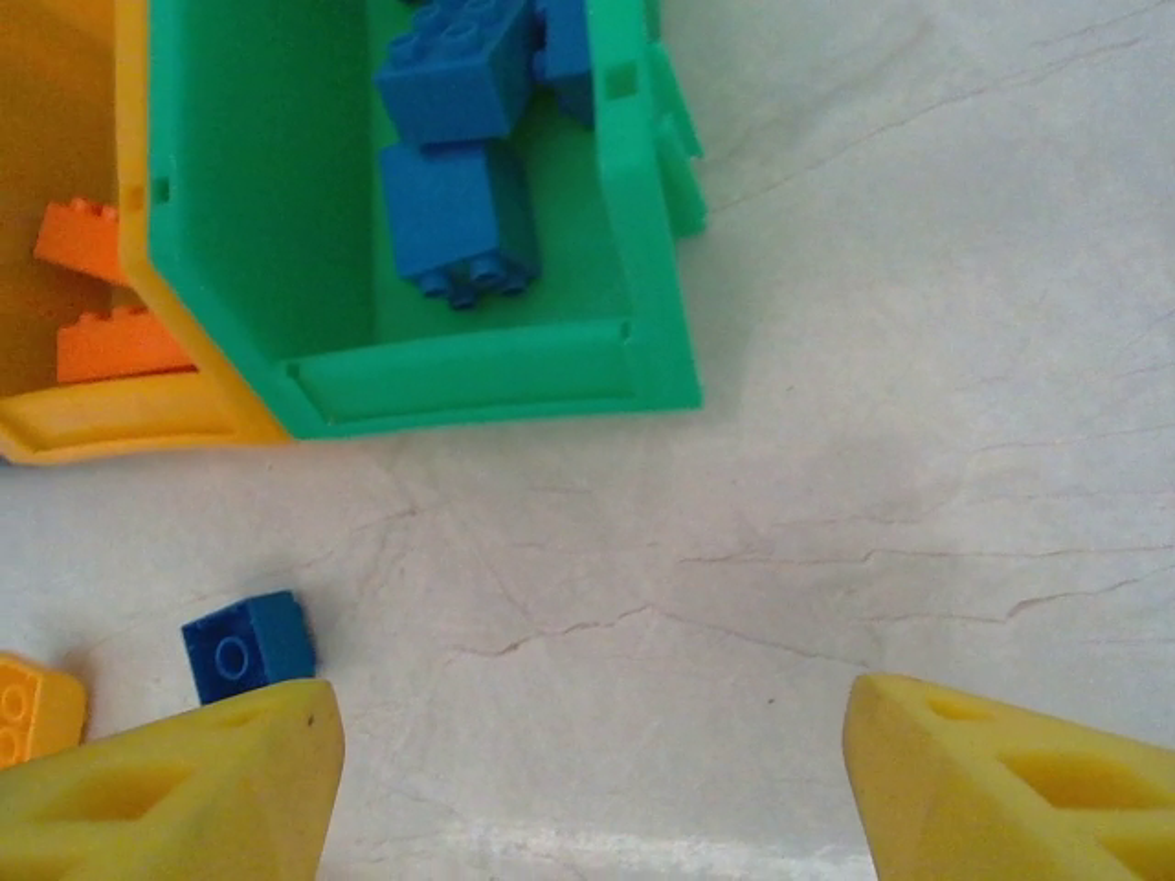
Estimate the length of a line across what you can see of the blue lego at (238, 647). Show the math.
True size: about 3.8 cm
Edge pixels: (190, 660), (309, 629)
Size in the image = sqrt((309 - 190)^2 + (660 - 629)^2) = 123 px
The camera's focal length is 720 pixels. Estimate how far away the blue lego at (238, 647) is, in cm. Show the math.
Distance = focal length * true size / size in the image = 720 * 3.8 / 123 = 22.2 cm
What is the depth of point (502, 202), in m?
0.196
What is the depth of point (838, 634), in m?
0.188
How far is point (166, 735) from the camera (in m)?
0.074
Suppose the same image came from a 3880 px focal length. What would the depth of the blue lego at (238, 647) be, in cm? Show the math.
Distance = focal length * true size / size in the image = 3880 * 3.8 / 123 = 119.9 cm
